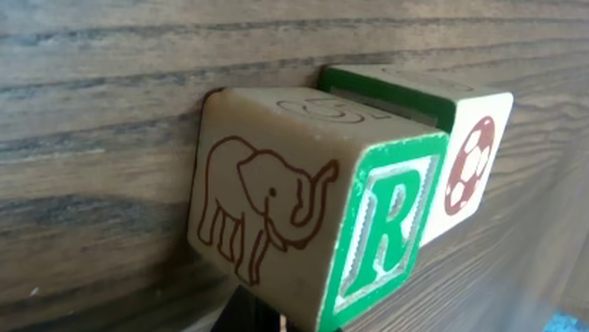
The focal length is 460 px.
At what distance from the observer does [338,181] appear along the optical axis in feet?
0.202

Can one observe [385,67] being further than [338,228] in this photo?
Yes

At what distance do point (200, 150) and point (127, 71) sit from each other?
1.9 centimetres

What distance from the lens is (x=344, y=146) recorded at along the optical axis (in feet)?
0.202

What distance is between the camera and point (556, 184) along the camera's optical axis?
38.2cm

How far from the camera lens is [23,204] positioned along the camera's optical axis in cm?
5.9

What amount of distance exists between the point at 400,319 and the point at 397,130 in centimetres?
14.7

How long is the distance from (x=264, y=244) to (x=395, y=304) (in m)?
0.130

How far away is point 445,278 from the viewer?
23.0 cm

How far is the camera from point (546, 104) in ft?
0.862

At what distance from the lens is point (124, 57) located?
62 millimetres

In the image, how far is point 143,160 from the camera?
0.070m

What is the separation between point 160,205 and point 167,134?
13 mm

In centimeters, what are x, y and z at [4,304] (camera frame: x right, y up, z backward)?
(-4.0, -1.9, -6.2)

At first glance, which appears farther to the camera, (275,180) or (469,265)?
(469,265)

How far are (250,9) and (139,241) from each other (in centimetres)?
4.3

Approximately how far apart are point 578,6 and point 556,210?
23.9 centimetres

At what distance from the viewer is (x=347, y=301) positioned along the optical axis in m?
0.072

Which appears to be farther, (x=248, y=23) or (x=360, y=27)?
(x=360, y=27)

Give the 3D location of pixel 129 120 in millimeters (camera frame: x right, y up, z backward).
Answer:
(-24, 7, -66)

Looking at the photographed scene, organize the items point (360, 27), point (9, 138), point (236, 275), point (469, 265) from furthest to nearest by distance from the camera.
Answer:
point (469, 265)
point (360, 27)
point (236, 275)
point (9, 138)

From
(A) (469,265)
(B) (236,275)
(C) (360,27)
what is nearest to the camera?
(B) (236,275)

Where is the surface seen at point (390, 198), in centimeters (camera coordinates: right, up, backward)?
(1.4, -0.5, -7.1)
